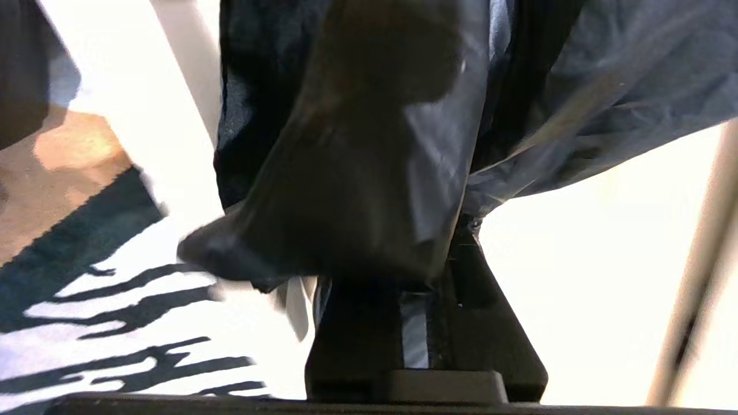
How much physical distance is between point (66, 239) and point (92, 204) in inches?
3.58

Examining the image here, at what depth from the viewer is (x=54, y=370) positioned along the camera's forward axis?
29.60 inches

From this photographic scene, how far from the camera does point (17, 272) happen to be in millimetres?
623

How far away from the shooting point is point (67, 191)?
0.55 m

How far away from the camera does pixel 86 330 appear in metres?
0.70

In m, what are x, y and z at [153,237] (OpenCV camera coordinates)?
(-0.352, 0.046, 0.600)

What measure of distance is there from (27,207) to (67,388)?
0.45 metres

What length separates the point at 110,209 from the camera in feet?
1.87

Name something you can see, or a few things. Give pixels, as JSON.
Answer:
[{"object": "glossy fabric", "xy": [369, 144]}]

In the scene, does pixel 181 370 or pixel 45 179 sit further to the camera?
pixel 181 370

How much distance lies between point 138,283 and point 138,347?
0.17m

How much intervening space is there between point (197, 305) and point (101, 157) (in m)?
0.30

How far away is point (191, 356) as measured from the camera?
29.37 inches

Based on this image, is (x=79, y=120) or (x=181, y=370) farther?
(x=181, y=370)

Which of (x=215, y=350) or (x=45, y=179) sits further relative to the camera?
(x=215, y=350)

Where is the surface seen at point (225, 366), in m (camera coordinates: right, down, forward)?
(-0.300, 0.326, 0.764)

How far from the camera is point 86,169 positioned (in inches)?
21.11

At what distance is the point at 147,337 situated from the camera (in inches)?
28.07
